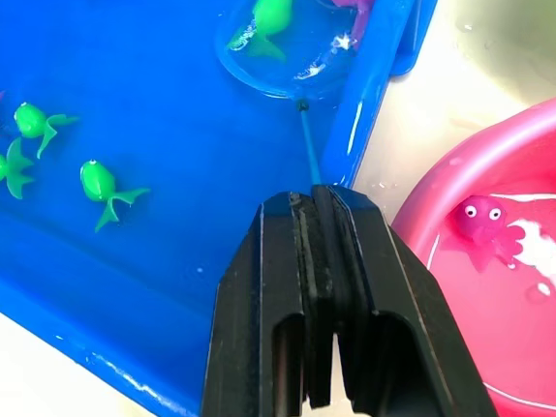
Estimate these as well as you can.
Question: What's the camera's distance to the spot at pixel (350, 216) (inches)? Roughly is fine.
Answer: The distance from the camera to the spot at pixel (350, 216) is 3 inches.

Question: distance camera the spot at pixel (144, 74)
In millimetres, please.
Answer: The depth of the spot at pixel (144, 74) is 207 millimetres.

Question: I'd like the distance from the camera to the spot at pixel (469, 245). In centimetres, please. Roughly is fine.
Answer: The spot at pixel (469, 245) has a depth from the camera of 16 centimetres.

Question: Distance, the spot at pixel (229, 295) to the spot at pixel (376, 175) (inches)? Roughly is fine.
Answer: Straight-line distance, the spot at pixel (229, 295) to the spot at pixel (376, 175): 5 inches.

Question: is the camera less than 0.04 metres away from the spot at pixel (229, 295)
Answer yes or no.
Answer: No.

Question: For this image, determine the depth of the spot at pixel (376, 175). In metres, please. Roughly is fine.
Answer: The spot at pixel (376, 175) is at a depth of 0.18 metres.

